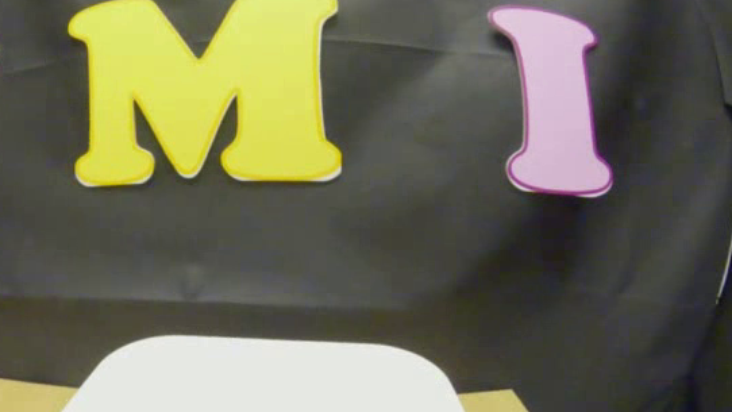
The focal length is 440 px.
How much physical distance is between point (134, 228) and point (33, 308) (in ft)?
0.759

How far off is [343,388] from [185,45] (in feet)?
1.618

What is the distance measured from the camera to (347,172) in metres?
0.545

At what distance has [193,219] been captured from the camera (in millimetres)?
525

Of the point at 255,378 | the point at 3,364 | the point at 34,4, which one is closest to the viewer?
the point at 255,378

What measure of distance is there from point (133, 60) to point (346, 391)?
0.514 metres

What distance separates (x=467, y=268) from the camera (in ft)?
1.887

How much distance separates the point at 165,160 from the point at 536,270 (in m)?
0.535

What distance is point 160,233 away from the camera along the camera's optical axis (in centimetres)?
51.8

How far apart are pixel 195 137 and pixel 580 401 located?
0.803 meters

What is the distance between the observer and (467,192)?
555 millimetres

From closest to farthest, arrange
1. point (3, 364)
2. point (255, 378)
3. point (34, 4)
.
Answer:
point (255, 378) → point (34, 4) → point (3, 364)

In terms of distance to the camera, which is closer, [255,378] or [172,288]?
[255,378]

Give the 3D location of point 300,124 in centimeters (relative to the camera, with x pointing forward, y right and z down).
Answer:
(52.7, -7.6, -11.5)

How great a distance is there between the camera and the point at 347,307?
56.2cm

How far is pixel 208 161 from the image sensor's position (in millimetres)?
518

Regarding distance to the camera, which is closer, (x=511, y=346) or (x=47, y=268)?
(x=47, y=268)

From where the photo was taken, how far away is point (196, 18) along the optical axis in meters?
0.485

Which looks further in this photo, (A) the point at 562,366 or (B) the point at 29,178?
(A) the point at 562,366

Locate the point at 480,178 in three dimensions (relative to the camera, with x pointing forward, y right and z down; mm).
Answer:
(553, 151, -45)

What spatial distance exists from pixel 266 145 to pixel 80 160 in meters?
0.253

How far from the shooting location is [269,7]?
0.498 meters

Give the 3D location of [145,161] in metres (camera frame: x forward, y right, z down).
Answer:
(0.503, -0.276, -0.076)
